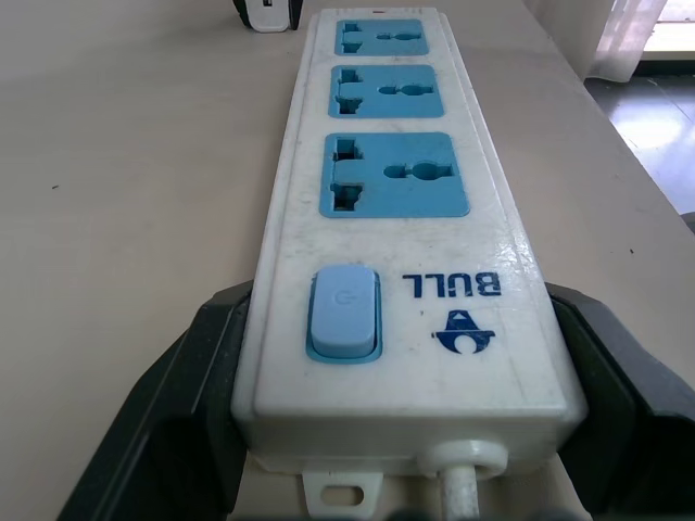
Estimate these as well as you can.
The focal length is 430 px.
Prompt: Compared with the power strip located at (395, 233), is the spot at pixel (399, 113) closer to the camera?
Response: No.

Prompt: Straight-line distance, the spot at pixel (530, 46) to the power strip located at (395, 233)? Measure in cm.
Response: The segment joining the spot at pixel (530, 46) and the power strip located at (395, 233) has a length of 17.8 cm.

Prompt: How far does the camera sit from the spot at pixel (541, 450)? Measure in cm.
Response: The estimated depth of the spot at pixel (541, 450) from the camera is 7.4 cm.

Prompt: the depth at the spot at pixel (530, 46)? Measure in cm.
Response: The camera sees the spot at pixel (530, 46) at a depth of 21.0 cm.

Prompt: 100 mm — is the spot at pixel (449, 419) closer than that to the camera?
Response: Yes.

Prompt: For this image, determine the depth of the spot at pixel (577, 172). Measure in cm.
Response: In this image, the depth of the spot at pixel (577, 172) is roughly 14.8 cm.

